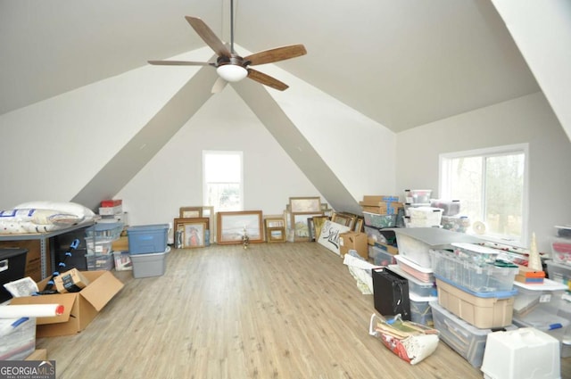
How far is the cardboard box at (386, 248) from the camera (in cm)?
340.0
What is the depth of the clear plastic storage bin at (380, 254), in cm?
350.7
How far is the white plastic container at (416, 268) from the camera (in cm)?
227.1
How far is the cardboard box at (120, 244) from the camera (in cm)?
374.4
